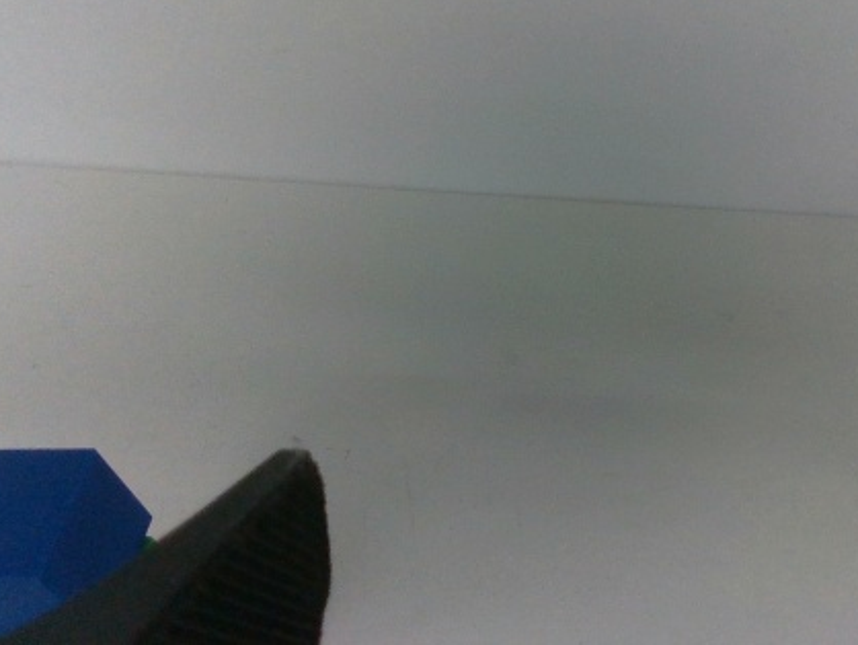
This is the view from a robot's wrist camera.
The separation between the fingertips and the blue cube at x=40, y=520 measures 11.2 inches.
